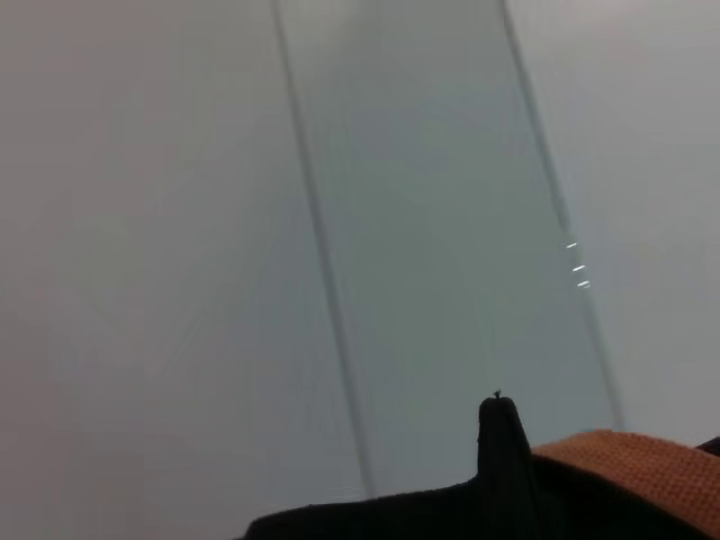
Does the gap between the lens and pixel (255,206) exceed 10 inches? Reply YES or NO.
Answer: YES
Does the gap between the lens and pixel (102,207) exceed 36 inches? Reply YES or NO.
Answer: NO
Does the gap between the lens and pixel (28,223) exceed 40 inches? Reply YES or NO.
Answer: NO
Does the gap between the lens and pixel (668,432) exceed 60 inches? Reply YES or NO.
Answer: NO
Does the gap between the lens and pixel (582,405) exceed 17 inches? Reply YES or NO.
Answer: YES
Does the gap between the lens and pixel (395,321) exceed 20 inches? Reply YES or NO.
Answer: YES
